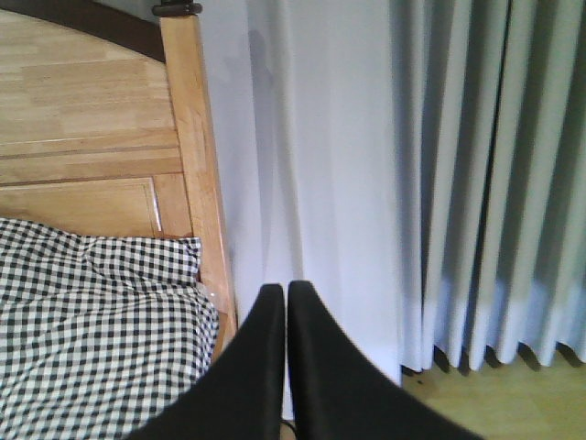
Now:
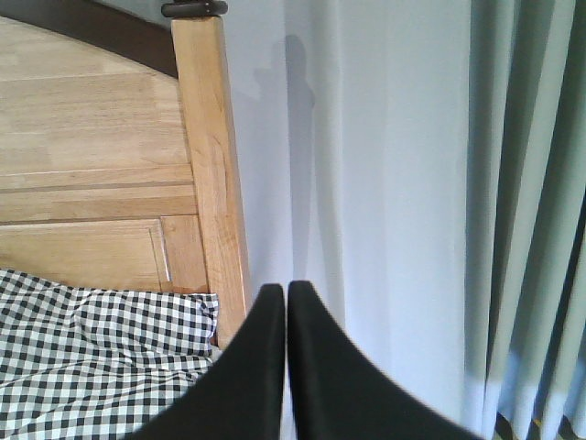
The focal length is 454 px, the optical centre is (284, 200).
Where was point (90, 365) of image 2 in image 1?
[101, 289]
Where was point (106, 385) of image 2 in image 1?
[115, 301]
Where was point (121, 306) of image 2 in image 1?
[122, 248]
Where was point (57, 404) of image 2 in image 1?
[78, 313]
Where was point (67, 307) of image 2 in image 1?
[78, 250]
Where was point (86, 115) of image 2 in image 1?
[92, 93]
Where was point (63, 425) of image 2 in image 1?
[85, 325]
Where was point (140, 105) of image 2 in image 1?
[135, 85]
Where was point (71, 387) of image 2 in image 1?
[88, 302]
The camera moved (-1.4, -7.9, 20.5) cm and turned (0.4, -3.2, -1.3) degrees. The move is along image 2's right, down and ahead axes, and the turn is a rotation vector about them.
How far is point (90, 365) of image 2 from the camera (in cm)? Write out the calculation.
Match in image 1: (101, 289)
Lens distortion: small
Corrected for the turn = (101, 289) rotated by (-0.4, 3.2, 1.3) degrees = (128, 287)
Shift in y = 287 − 365 = -78 px
Pixels from centre = 287 − 200 = 87 px
Depth = (focal length × move down − pixels from centre × move ahead) ÷ shift = (454 × (-7.9) − 87 × 20.5) ÷ (-78) = (-3586.6 − 1783.5) ÷ (-78) = -5370.1 ÷ (-78) = 68.8 cm
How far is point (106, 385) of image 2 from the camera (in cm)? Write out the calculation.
Match in image 1: (115, 301)
Lens distortion: small
Corrected for the turn = (115, 301) rotated by (-0.4, 3.2, 1.3) degrees = (141, 299)
Shift in y = 299 − 385 = -86 px
Pixels from centre = 299 − 200 = 99 px
Depth = (focal length × move down − pixels from centre × move ahead) ÷ shift = (454 × (-7.9) − 99 × 20.5) ÷ (-86) = (-3586.6 − 2029.5) ÷ (-86) = -5616.1 ÷ (-86) = 65.3 cm
